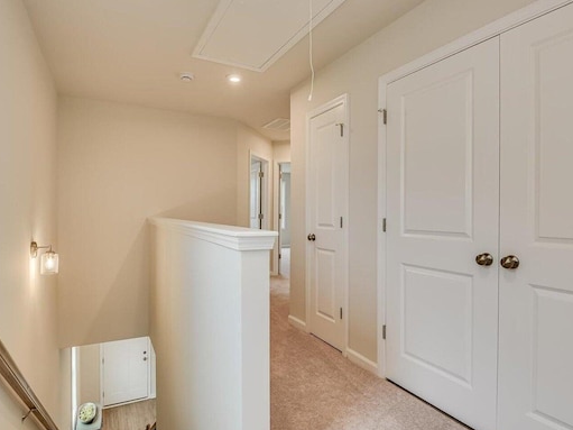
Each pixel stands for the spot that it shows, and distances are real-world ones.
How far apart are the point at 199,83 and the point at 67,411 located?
412 cm

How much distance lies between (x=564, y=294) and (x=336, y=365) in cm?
147

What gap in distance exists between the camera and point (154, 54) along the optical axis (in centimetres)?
260

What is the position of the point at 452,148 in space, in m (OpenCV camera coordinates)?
(0.87, -0.35, 1.76)

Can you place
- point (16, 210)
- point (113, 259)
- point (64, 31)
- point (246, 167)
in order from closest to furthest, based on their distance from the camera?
1. point (16, 210)
2. point (64, 31)
3. point (113, 259)
4. point (246, 167)

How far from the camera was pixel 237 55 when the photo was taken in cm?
257

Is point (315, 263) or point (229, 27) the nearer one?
point (229, 27)

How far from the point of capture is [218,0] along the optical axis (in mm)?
1930

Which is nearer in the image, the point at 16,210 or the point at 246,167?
the point at 16,210

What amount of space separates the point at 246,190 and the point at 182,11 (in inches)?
113

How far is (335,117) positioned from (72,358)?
443 cm

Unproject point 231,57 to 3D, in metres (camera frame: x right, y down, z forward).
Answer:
(-0.42, -1.22, 2.61)

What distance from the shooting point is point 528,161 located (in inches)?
56.9

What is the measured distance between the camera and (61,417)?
3.47 m

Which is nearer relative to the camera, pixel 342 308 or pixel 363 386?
pixel 363 386

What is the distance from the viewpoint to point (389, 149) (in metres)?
2.13

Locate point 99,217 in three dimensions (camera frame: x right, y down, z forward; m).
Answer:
(-2.09, 0.02, 3.78)

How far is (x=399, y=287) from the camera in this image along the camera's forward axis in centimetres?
206

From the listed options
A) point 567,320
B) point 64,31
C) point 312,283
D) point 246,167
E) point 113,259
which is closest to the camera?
point 567,320

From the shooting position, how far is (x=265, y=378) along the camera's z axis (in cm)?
133

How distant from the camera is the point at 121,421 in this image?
5688mm

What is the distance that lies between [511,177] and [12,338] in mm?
2602

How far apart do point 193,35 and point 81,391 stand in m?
5.98
